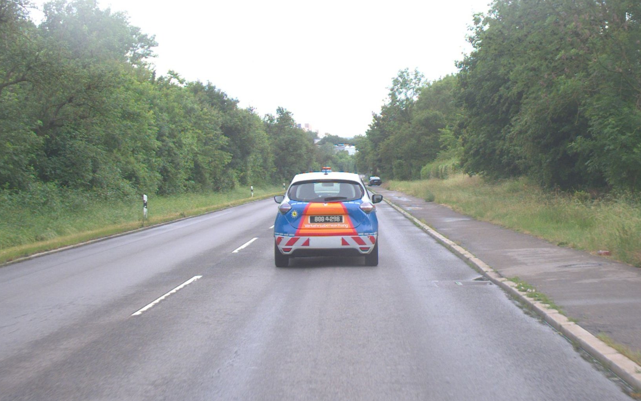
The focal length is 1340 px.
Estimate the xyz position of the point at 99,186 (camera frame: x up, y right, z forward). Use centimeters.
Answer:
(58, -947, 5743)

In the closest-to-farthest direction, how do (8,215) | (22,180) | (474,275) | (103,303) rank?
(103,303)
(474,275)
(8,215)
(22,180)

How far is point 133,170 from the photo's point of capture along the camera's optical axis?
6818cm

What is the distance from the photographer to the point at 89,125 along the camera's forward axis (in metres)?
55.3

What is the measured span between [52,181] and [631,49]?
974 inches

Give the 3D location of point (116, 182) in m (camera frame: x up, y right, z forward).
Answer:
(0.76, -8.83, 58.00)

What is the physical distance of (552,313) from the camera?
1388 cm

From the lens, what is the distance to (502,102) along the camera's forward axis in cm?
6489

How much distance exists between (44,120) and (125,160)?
27.4ft

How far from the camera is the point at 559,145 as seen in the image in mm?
52442

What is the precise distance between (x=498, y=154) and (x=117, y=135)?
64.1 feet

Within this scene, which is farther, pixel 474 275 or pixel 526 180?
pixel 526 180

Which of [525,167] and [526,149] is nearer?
[526,149]

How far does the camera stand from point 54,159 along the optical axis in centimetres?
5280

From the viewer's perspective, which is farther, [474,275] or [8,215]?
[8,215]

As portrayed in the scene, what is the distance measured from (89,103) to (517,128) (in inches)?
886

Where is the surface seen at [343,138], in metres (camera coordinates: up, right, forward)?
(0.95, 0.35, 20.75)

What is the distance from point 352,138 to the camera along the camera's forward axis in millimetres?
20712

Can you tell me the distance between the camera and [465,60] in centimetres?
6767

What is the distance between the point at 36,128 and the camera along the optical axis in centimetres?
4623

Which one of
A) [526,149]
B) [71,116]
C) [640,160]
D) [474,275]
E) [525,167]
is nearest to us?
[474,275]

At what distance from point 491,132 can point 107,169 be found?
64.3ft

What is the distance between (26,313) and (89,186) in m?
39.7
